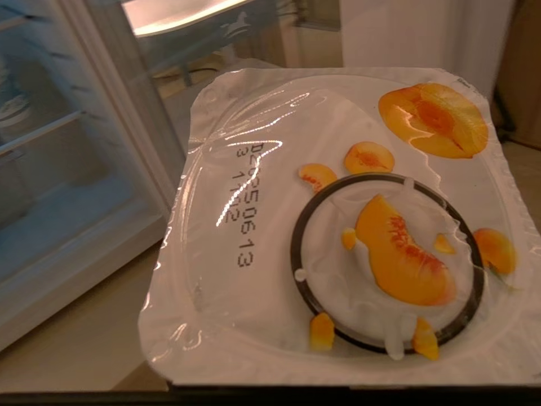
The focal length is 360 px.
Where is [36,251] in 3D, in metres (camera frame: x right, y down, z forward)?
(-0.329, 0.069, 0.536)

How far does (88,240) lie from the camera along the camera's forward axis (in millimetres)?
539

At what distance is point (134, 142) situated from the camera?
408 millimetres

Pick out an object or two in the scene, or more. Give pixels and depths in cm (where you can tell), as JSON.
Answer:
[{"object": "cup", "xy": [360, 225]}, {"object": "open mini fridge", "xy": [16, 169], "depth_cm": 58.9}]

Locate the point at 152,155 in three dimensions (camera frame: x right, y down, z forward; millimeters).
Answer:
(-129, -52, 411)

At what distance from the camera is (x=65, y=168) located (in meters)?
0.640

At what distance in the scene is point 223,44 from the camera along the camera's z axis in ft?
1.949

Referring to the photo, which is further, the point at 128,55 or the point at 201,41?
the point at 201,41

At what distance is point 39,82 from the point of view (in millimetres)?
523

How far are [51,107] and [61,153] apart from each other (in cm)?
10.4

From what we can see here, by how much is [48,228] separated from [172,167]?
0.893 feet

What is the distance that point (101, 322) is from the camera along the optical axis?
497 mm

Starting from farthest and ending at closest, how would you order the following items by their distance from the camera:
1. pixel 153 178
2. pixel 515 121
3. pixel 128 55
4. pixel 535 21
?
1. pixel 515 121
2. pixel 535 21
3. pixel 153 178
4. pixel 128 55

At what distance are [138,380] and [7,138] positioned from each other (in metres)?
0.358

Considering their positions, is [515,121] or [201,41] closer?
[201,41]

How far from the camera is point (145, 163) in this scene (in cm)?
42.8

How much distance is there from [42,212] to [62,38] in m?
0.335

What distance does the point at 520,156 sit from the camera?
168.8cm
